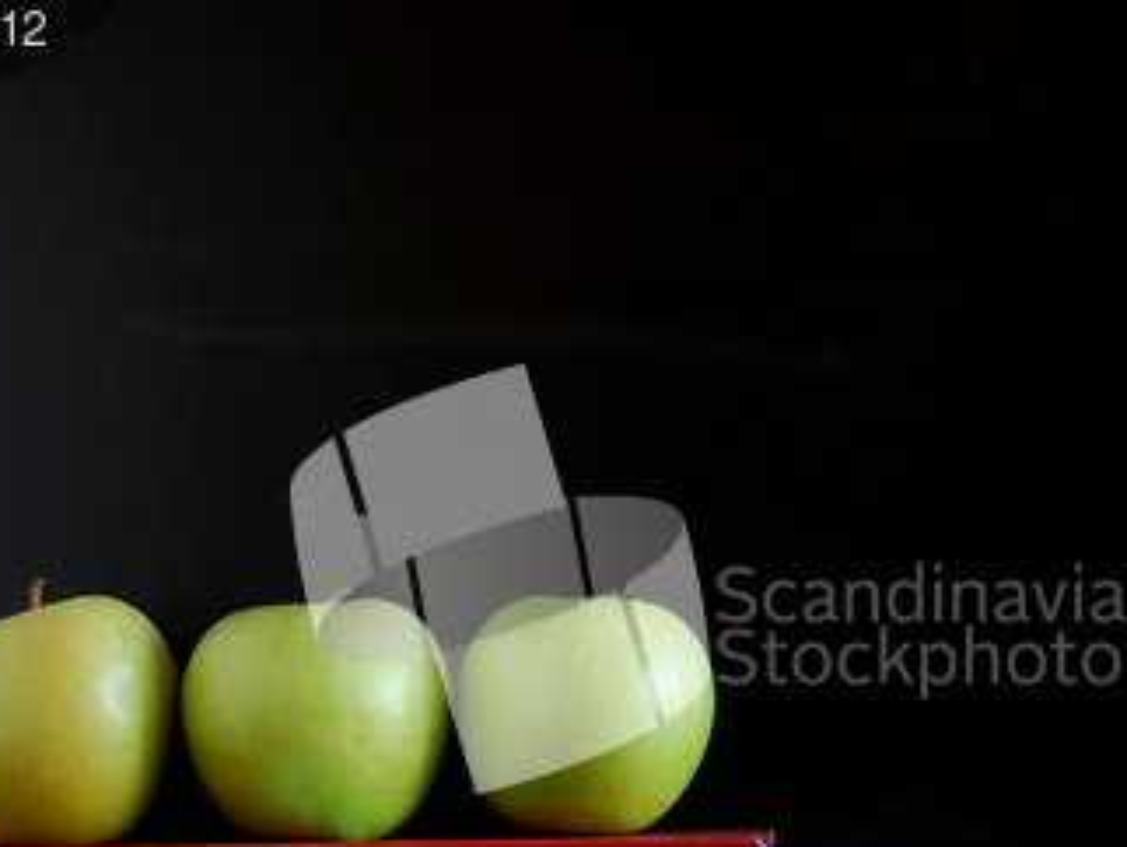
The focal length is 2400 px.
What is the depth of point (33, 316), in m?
0.756
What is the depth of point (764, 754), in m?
0.751
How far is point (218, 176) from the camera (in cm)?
75.8
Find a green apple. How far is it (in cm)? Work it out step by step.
Pixel: (316, 719)
Edges: (183, 729), (446, 708)
Apparent span = sqrt((446 - 183)^2 + (729 - 708)^2) = 264 px
True span: about 7.3 cm
Distance from the camera = focal length * true span / apparent span = 2400 * 7.3 / 264 = 66.4 cm
